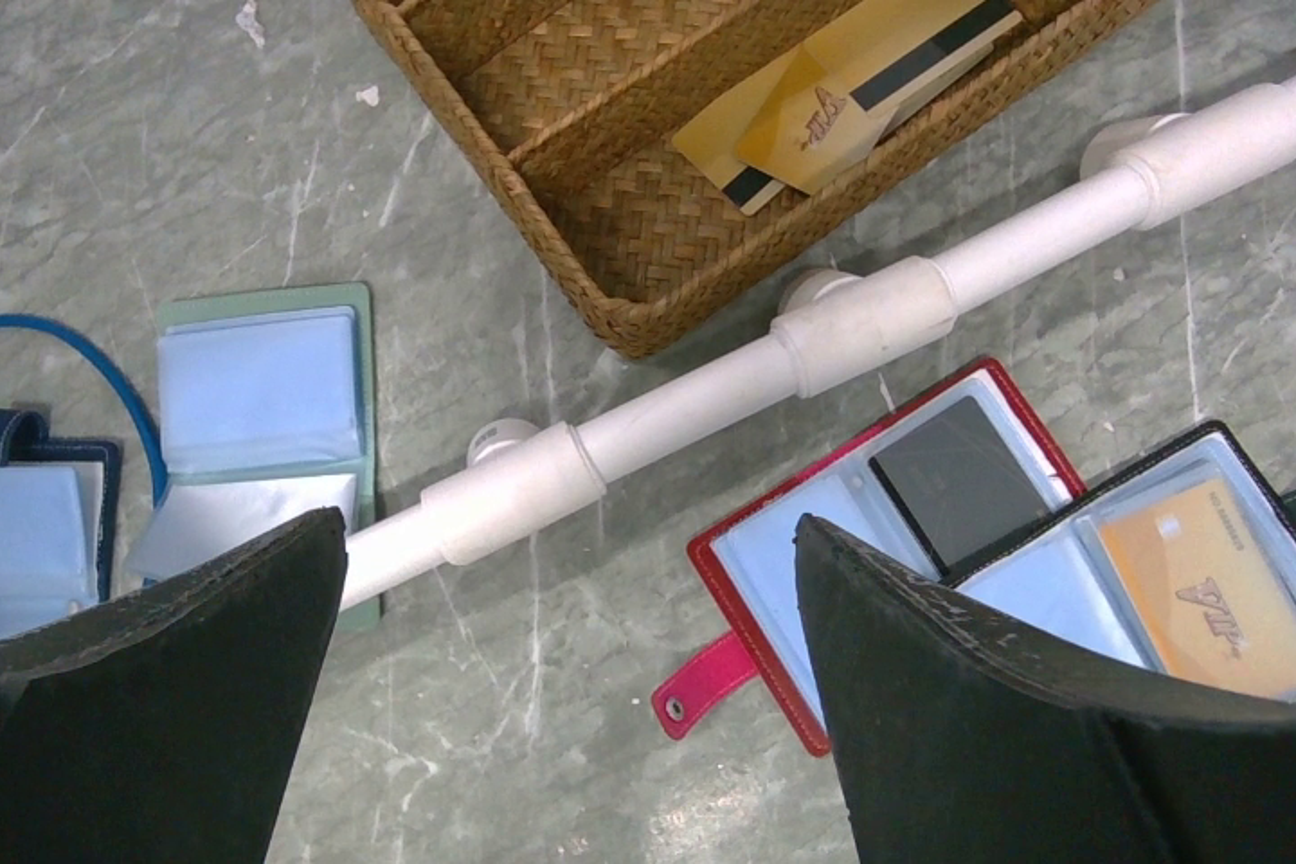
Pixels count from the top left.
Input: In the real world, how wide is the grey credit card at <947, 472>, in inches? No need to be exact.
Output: 2in
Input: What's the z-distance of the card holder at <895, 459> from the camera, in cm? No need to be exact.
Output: 33cm
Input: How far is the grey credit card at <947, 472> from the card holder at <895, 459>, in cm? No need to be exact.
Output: 2cm
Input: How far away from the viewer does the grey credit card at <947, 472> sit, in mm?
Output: 327mm
